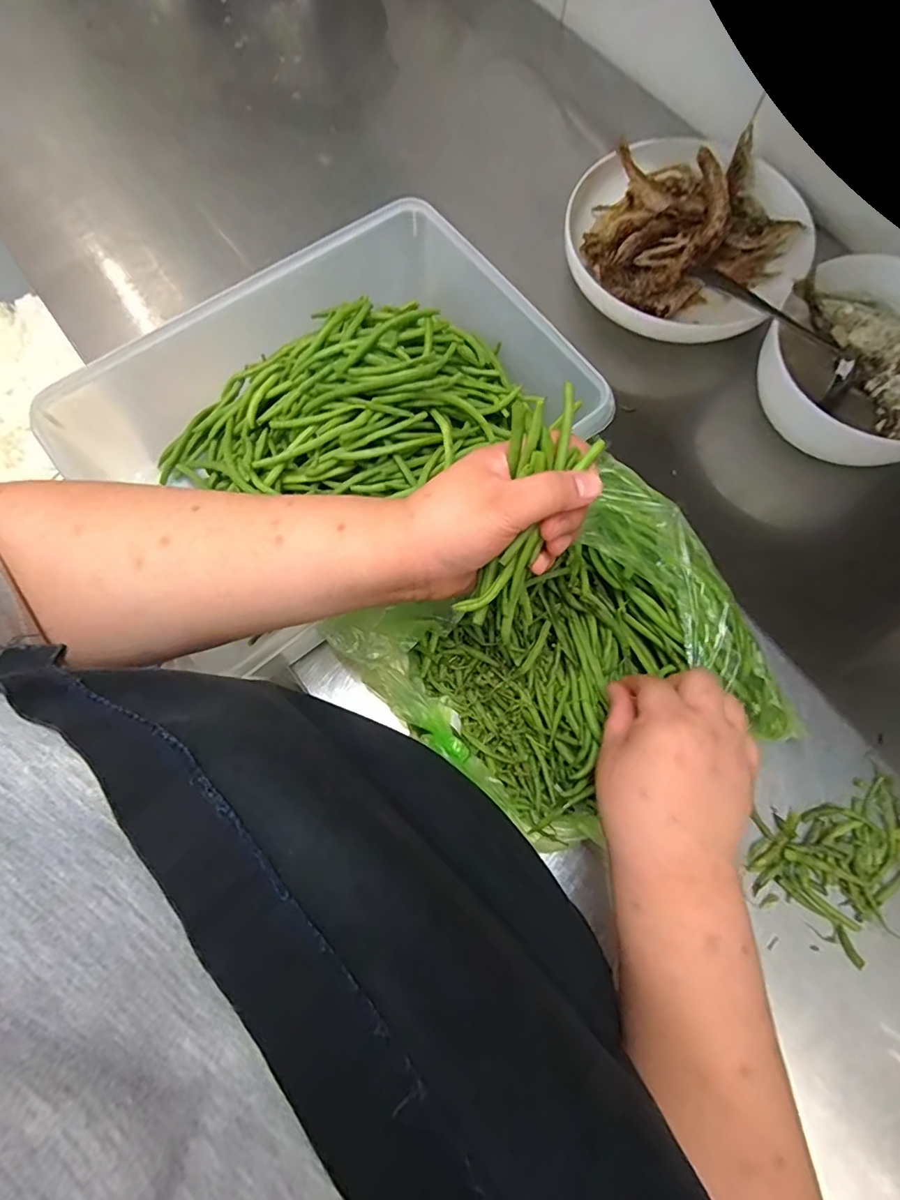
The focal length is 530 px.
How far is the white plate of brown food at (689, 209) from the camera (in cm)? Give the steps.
Edge pixels: (564, 238), (815, 238)
True size ≈ 24.2 cm
Size in the image = 815 - 564 = 251 px
Distance from the camera = focal length · true size / size in the image = 530 · 24.2 / 251 = 51.1 cm
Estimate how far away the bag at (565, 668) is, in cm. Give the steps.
Edge pixels: (412, 734), (710, 554)
True size ≈ 24.6 cm
Size in the image = √((710 - 412)² + (734 - 554)²) = 348 px
Distance from the camera = focal length · true size / size in the image = 530 · 24.6 / 348 = 37.5 cm
